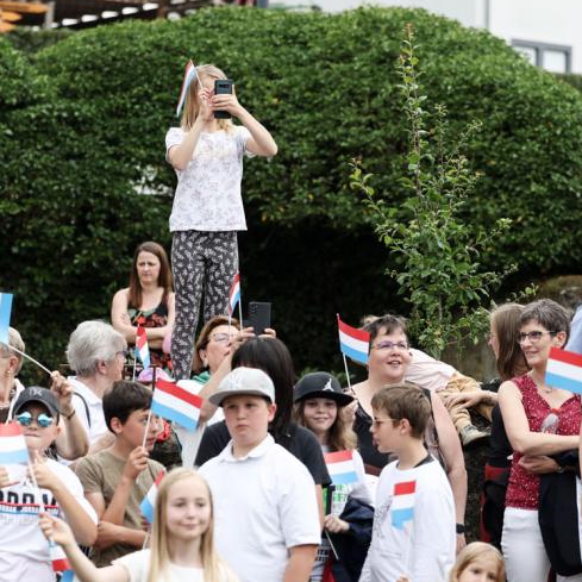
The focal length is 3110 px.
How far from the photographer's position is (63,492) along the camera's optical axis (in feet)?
39.6

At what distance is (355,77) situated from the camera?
29249 millimetres

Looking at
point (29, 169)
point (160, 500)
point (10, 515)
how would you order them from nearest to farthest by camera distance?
point (160, 500) < point (10, 515) < point (29, 169)

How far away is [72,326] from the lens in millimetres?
28307

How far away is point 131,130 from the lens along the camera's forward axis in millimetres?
29335

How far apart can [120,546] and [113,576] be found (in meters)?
2.79

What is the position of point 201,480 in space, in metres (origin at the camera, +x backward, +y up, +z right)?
(-11.11, -0.68, -0.32)

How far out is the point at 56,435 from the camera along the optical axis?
1343cm

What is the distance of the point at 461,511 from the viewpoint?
15.3 m

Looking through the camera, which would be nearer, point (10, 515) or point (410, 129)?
point (10, 515)

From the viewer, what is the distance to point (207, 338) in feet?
55.5

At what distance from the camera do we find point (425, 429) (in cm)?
1405

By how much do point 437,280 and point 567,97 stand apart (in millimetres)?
10670

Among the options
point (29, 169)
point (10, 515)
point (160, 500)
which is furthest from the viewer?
point (29, 169)

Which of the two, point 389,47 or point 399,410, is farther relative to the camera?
point 389,47

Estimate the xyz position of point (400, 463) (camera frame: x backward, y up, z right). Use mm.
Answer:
(-13968, -775, 492)

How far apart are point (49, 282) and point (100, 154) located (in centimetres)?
141

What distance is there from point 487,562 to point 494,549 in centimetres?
10

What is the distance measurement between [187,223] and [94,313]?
356 inches

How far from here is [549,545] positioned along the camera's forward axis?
14767mm

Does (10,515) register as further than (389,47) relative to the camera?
No

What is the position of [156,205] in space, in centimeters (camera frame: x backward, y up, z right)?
(-2885, 80, -125)

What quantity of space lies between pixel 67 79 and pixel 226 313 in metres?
10.4
